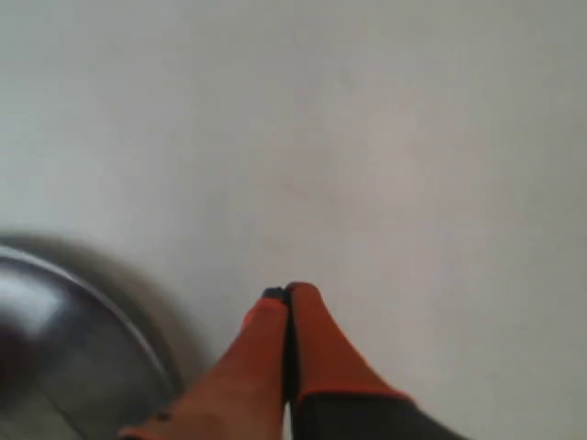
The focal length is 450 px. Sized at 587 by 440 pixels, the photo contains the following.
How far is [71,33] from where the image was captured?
0.282m

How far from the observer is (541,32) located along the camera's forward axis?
23.7cm

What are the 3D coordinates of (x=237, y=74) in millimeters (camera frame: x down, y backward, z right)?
(-73, -262, -32)

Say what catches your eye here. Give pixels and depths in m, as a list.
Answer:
- blurred plate (55,340): 0.275 m

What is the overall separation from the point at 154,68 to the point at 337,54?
109 millimetres

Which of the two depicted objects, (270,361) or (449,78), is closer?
(270,361)

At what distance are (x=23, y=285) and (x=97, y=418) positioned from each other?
9.2 centimetres

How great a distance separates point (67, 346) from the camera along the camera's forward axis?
273 millimetres

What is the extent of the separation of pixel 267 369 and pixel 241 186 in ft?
0.616

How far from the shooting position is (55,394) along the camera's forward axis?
0.906ft

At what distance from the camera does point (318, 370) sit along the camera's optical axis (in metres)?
0.077

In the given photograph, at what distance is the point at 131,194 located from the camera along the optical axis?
27.0 centimetres

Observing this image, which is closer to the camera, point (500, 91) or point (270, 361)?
point (270, 361)

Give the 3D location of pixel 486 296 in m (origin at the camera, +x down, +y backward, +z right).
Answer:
(0.051, -0.242, 0.103)

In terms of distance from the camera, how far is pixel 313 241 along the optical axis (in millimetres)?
254

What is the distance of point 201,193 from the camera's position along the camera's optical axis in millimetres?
264

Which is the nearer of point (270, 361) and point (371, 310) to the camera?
point (270, 361)

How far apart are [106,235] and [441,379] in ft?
0.687
